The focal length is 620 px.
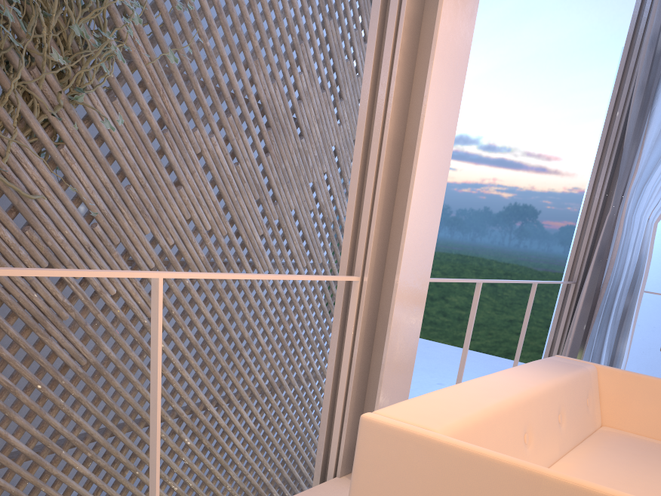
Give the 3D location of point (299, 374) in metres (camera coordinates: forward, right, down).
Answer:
(4.23, -0.22, 0.81)

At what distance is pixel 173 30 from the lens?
303 centimetres

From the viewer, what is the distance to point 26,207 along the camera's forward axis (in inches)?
95.8

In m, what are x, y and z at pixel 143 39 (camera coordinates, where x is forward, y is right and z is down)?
(2.90, -0.72, -0.74)

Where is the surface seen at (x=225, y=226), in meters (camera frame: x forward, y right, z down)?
(3.42, -0.53, -0.09)

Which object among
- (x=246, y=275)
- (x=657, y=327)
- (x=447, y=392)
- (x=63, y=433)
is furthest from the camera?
(x=657, y=327)

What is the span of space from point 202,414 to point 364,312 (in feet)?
7.10

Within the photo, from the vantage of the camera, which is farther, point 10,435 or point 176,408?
point 176,408

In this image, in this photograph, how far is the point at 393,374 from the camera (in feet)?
4.80

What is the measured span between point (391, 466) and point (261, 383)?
3.09 m

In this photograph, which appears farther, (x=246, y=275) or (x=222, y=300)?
(x=222, y=300)

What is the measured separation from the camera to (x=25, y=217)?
7.99 feet

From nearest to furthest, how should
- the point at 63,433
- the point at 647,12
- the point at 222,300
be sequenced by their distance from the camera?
the point at 63,433, the point at 647,12, the point at 222,300

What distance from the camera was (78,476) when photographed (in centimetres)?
270

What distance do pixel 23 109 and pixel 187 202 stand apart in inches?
33.5

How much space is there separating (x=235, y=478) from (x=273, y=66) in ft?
7.27

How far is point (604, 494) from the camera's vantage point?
0.67 m

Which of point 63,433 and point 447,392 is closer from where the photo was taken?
point 447,392

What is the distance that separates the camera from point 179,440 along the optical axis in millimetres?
3293

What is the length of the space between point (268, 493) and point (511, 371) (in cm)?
326

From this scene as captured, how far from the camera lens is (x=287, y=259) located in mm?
3948

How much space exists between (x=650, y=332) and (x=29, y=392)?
8056mm

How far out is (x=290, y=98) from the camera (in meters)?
3.85
